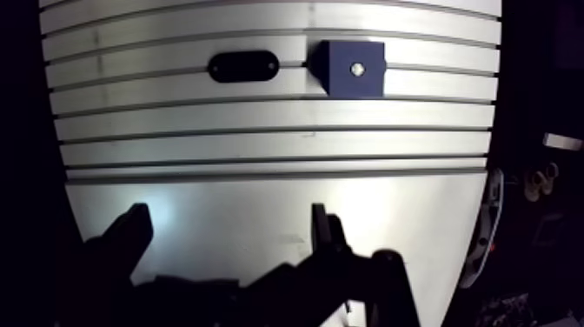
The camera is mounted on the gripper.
Q: Order the point at (181, 57) and the point at (379, 191) by distance to the camera: which is closest?
A: The point at (181, 57).
Q: Which has the larger depth value, the point at (565, 273) or the point at (487, 184)?
A: The point at (565, 273).
Q: Estimate how far from the lens the point at (98, 169) is. Give it in inches.
A: 21.0 in.
Q: Give the 3D distance separating the point at (357, 147) and the point at (487, 184). Give it in inches.
A: 11.1 in.
Q: Estimate the distance between the camera and the point at (357, 147). Give it in inches.
A: 20.8 in.
